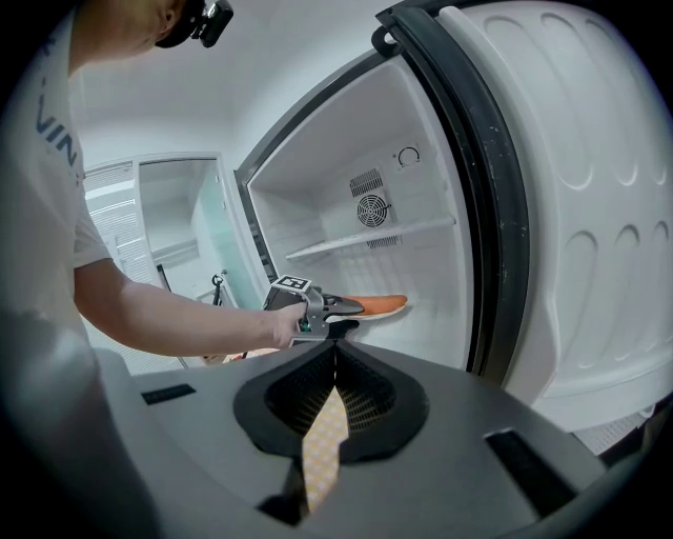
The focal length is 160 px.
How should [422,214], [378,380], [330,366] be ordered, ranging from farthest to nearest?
[422,214] → [330,366] → [378,380]

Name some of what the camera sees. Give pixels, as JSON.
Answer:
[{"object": "plate", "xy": [384, 305]}]

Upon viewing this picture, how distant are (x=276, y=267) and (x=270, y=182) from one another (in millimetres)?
196

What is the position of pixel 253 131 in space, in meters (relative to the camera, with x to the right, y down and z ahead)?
(-0.806, -1.328, 1.168)

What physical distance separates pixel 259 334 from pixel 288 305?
0.070m

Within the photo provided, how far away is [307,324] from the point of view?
0.798 ft

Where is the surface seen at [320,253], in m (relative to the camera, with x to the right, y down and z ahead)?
(-0.049, -0.042, 0.464)

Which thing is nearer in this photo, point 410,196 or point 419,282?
point 410,196

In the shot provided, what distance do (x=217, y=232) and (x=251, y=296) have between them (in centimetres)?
96.4

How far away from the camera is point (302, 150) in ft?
0.775

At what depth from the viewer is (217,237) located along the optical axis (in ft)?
5.943

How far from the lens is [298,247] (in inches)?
16.10

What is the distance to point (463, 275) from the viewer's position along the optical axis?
0.477 ft

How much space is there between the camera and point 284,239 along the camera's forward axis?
380 mm

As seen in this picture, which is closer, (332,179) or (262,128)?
(332,179)

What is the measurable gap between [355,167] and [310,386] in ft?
1.398

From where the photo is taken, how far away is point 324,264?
47.4 cm

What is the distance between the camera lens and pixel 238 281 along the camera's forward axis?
187.1 centimetres
